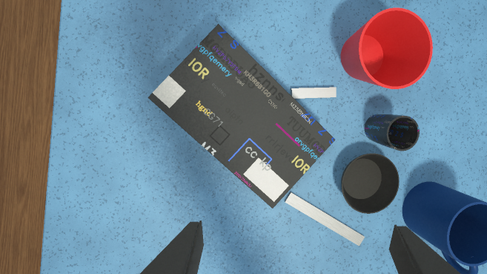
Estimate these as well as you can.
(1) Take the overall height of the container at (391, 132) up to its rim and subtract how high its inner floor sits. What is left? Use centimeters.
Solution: 6.1
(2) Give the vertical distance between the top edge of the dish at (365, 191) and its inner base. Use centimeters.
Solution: 2.6
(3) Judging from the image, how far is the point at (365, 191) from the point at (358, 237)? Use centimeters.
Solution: 6.7
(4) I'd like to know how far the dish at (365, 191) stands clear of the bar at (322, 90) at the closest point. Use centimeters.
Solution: 8.3
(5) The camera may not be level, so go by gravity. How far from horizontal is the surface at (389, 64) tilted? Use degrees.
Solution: 81
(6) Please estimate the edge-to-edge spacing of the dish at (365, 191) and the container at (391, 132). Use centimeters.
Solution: 1.2
